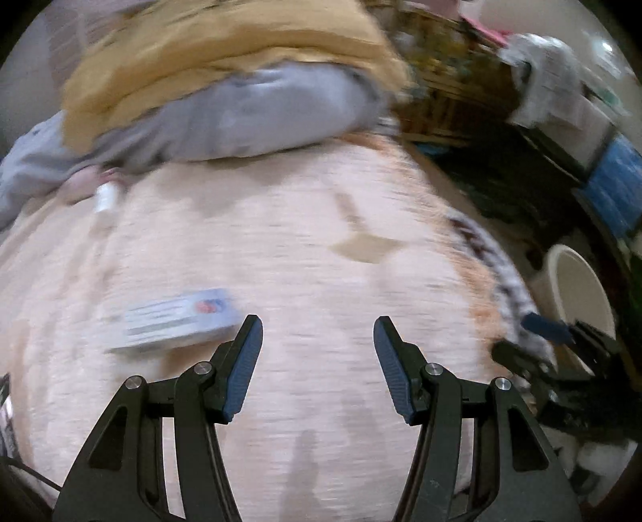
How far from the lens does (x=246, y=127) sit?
10.69 inches

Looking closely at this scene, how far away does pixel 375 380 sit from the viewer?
0.577ft

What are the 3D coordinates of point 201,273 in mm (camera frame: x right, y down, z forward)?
(-129, 13, 252)

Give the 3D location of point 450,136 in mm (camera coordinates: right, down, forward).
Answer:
(662, -623, 984)

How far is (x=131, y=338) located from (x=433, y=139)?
127.0 centimetres

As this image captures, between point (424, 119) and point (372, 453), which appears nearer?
point (372, 453)

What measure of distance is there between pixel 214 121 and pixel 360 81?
0.231 meters

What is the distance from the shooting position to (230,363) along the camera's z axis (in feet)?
0.268

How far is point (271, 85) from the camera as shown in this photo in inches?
9.78

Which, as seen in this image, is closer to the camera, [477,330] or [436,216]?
[477,330]

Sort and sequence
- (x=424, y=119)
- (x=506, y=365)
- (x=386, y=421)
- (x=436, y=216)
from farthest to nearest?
(x=424, y=119), (x=436, y=216), (x=386, y=421), (x=506, y=365)

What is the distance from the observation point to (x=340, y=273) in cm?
24.5

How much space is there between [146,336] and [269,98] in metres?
0.289

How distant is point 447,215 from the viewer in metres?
0.282

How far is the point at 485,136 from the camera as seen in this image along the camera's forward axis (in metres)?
0.990

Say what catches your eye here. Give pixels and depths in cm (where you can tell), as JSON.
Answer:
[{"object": "grey pillow", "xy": [240, 117], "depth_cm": 26.8}, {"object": "flat light-blue box", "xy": [176, 317], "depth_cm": 18.2}, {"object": "pale pink bedspread", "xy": [300, 249], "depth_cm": 26.5}, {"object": "small white bottle", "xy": [105, 198]}, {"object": "yellow pillow", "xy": [224, 48]}]

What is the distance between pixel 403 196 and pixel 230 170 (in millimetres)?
256

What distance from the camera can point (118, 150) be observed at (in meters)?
0.297
